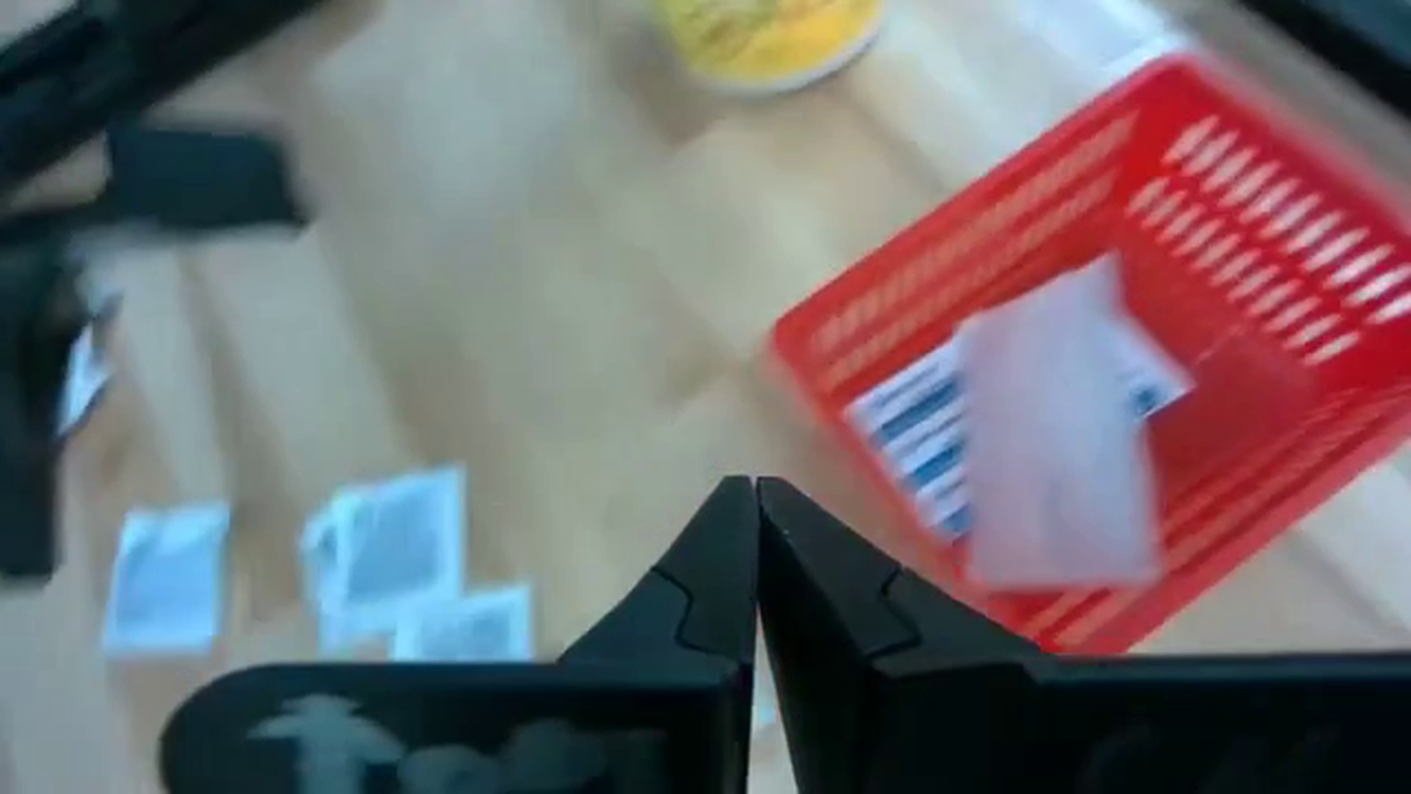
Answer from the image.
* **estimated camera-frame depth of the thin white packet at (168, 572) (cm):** 26.8
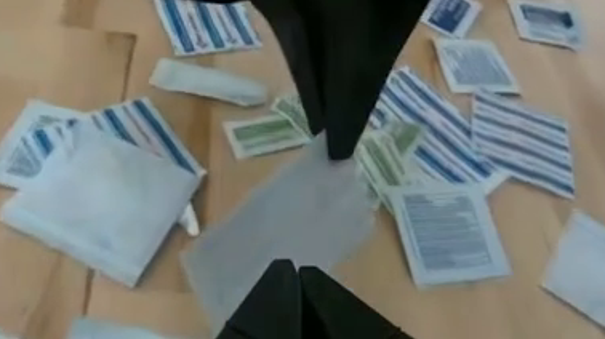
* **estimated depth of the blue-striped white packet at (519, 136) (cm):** 28.9
